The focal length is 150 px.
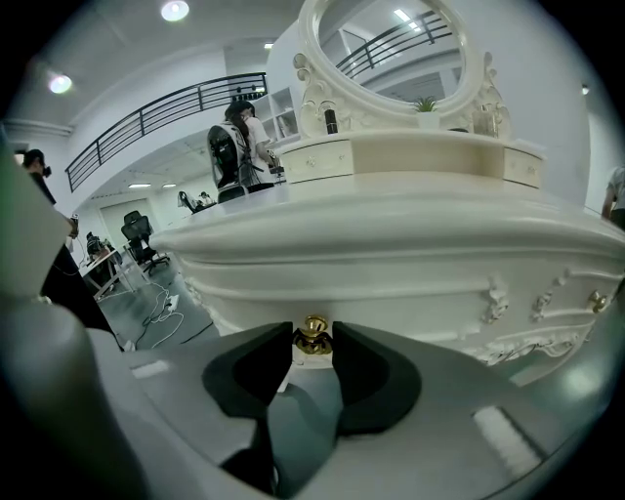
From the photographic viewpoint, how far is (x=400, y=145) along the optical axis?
0.254 metres

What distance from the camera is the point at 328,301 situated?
0.323 feet

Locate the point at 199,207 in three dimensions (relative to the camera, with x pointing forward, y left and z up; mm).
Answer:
(2355, 2079, 793)

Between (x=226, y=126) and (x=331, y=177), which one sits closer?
(x=331, y=177)

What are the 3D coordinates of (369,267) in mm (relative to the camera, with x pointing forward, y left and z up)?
(81, -34, -10)

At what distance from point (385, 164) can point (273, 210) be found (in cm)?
35.4

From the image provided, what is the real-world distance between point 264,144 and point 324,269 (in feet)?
3.967

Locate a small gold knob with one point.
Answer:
(312,335)

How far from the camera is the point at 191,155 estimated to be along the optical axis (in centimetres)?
294.1

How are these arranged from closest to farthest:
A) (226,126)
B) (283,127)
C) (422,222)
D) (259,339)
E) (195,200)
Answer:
(422,222)
(259,339)
(226,126)
(283,127)
(195,200)

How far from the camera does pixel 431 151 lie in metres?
0.246

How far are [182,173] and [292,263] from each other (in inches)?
202.28

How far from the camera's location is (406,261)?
74mm

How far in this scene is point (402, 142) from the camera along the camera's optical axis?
24.3 centimetres

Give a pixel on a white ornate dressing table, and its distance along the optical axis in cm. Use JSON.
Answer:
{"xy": [410, 234], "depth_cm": 5.1}

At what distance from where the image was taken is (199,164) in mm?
3225

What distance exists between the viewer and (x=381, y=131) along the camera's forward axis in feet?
0.769

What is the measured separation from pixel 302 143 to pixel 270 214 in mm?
309

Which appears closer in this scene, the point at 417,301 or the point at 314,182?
the point at 417,301
